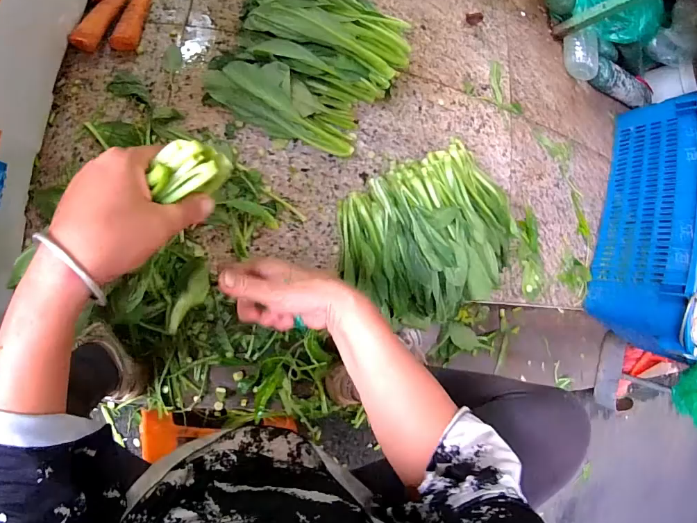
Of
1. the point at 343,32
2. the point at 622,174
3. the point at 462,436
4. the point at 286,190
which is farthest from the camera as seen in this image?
the point at 622,174

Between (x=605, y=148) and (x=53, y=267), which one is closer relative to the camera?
(x=53, y=267)

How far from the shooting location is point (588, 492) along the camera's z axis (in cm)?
127.7

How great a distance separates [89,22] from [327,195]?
433 millimetres

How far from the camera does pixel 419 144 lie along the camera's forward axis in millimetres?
682

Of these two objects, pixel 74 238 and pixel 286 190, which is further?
pixel 286 190

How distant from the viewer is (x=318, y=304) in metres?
0.395

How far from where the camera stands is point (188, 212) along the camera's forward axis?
265 mm

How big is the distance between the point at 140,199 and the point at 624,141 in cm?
104.7

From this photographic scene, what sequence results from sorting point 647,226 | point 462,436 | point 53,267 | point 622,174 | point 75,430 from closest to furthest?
1. point 53,267
2. point 75,430
3. point 462,436
4. point 647,226
5. point 622,174

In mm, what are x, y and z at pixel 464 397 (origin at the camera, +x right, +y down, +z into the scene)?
(160, 181, 544)

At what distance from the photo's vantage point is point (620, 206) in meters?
0.826

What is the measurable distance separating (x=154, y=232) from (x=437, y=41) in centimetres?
66.5

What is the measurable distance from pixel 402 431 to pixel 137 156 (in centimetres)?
31.2

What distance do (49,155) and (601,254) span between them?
1064mm

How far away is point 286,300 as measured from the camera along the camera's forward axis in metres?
0.393

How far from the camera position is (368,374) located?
38.7cm

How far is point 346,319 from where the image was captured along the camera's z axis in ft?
1.297

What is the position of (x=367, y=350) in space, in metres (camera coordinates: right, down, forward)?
(0.018, 0.081, 0.388)

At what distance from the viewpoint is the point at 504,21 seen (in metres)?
0.762

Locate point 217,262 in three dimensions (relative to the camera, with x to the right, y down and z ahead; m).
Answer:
(-0.177, 0.001, 0.564)

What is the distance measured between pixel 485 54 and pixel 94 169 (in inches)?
29.94

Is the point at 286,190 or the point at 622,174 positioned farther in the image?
the point at 622,174
